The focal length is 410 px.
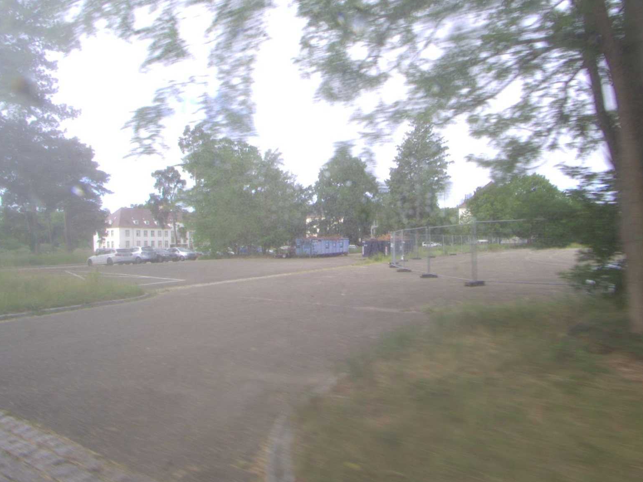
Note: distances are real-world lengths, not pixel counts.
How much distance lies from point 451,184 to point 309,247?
34055mm

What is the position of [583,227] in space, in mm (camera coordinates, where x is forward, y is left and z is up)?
(6076, -3958, 202)

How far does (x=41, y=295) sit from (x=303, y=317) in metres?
7.33

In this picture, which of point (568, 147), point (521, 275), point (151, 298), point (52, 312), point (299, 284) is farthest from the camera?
point (521, 275)

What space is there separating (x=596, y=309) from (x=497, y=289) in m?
6.47

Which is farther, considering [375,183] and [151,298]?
[151,298]

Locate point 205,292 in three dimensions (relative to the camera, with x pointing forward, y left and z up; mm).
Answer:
(13186, 3731, -1590)

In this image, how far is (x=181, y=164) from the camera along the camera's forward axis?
3663 millimetres

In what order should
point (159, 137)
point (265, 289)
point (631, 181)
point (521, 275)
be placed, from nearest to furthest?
point (159, 137)
point (631, 181)
point (265, 289)
point (521, 275)

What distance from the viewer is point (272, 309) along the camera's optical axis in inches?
369

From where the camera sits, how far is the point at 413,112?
1894mm

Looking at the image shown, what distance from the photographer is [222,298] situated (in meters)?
11.4

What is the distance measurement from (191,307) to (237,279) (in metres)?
8.46

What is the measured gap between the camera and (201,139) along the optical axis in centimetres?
372

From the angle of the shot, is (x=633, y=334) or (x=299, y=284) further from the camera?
(x=299, y=284)

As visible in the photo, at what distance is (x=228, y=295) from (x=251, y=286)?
2.63 m

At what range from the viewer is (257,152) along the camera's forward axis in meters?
2.91

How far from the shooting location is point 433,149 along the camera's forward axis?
14.6 ft

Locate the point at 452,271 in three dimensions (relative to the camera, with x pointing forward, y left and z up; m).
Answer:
(19.04, -6.19, -1.40)

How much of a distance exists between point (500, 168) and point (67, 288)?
11.6m

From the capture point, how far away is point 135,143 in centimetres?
354

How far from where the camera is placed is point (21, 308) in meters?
9.82

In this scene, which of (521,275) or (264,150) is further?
(521,275)
